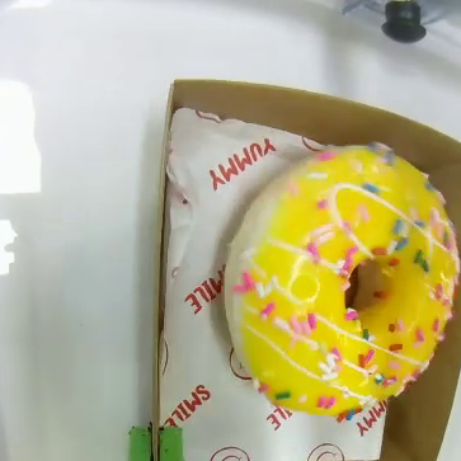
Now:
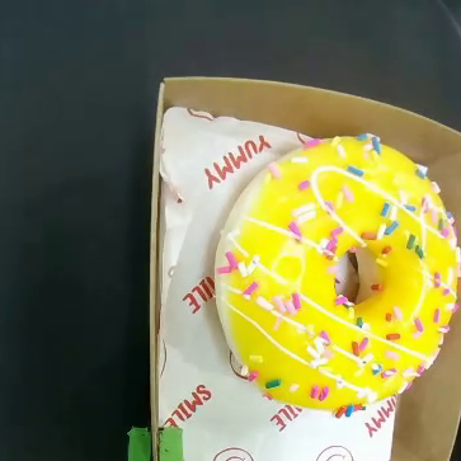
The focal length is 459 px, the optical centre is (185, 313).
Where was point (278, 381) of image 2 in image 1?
moved
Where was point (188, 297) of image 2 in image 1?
moved
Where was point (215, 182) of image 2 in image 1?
moved
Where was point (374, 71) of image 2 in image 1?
out of view
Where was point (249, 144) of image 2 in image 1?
moved
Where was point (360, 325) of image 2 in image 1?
moved
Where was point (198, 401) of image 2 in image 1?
moved
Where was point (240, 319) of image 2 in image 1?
moved
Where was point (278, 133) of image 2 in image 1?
moved
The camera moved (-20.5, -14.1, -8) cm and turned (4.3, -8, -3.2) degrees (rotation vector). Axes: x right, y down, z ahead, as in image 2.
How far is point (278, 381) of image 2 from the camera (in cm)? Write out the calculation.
Match in image 1: it moved, so can't triangulate
Depth by eye ≈ 13.5 cm
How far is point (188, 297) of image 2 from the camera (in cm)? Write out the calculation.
Match in image 1: it moved, so can't triangulate
Depth by eye ≈ 14.6 cm
